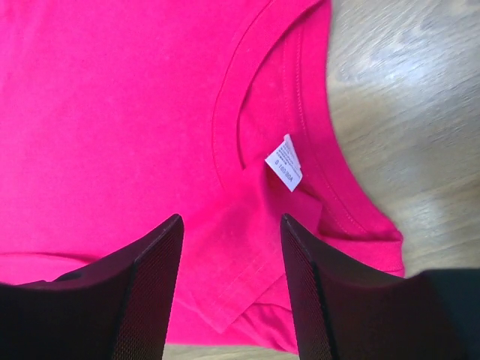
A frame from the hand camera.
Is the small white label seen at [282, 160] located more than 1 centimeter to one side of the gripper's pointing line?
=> Yes
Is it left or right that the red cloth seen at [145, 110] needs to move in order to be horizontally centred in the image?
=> Right
